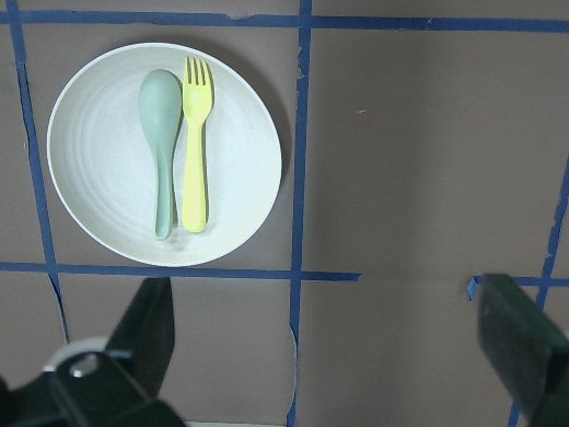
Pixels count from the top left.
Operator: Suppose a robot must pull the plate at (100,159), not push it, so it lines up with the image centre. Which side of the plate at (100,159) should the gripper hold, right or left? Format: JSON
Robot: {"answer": "right"}
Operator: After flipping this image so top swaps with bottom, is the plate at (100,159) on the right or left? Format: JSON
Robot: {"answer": "left"}
